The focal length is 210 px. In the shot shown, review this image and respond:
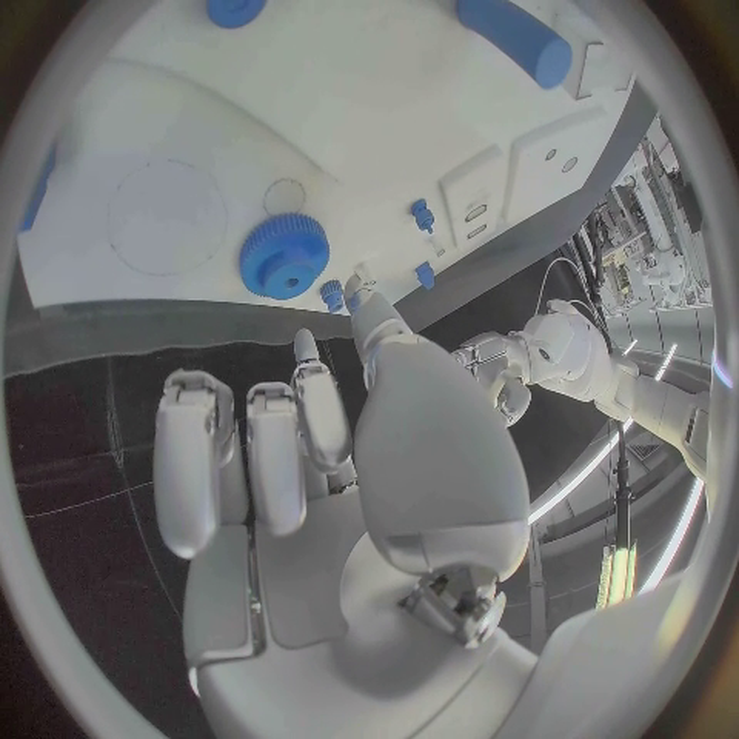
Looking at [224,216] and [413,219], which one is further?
[413,219]

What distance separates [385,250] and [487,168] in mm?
108

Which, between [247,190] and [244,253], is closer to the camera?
[247,190]

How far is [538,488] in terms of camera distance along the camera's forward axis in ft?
2.972

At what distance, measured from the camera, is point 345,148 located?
0.240 feet

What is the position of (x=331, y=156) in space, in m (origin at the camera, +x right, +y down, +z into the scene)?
(-0.014, -0.076, 0.074)

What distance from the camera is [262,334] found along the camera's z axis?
0.752 ft

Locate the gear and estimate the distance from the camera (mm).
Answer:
[282, 254], 111 mm

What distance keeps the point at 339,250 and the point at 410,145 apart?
0.282 ft

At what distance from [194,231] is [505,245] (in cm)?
40.6

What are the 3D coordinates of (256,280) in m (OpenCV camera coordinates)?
(-0.069, -0.046, 0.121)

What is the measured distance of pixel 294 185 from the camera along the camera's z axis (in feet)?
0.295

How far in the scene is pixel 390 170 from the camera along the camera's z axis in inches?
4.07

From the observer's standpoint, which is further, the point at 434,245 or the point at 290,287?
the point at 434,245

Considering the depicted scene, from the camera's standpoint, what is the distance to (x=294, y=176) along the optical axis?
0.085 m

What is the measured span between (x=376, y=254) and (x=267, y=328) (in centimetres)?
13.8

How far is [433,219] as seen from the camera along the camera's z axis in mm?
142

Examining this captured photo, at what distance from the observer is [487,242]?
0.249 meters
